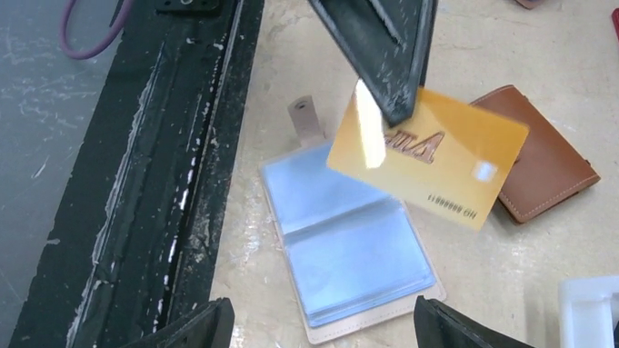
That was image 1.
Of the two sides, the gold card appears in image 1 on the right.
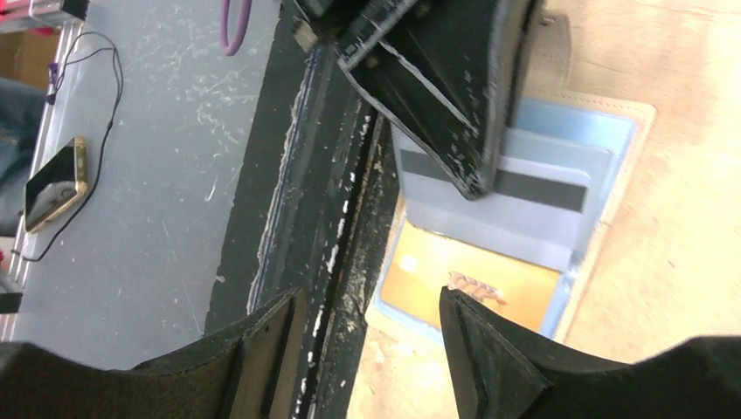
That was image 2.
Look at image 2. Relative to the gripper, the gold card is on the right.
